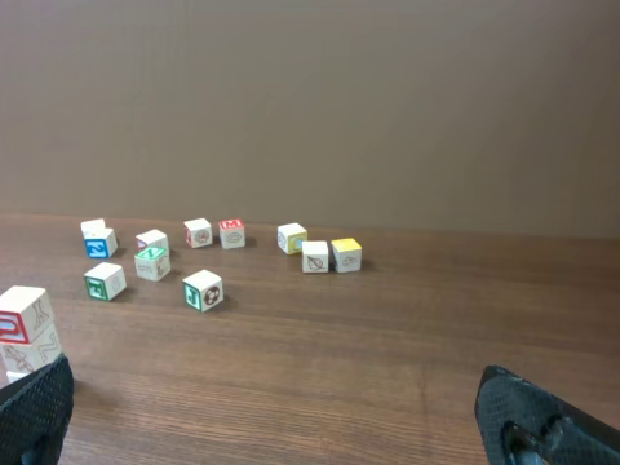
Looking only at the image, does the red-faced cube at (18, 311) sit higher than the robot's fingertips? Yes
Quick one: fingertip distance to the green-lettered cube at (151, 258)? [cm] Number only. 42.5
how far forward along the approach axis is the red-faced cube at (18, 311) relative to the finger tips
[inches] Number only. 6.8
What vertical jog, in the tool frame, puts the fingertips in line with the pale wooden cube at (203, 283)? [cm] down: 16.3
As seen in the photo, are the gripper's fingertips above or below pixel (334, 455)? Above
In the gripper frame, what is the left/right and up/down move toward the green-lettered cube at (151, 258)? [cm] left: 14.8, down: 16.4
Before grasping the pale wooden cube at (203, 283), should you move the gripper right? No
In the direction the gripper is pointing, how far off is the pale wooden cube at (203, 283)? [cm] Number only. 30.8
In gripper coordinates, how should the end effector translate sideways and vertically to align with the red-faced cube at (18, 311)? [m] left: 0.183, down: 0.103
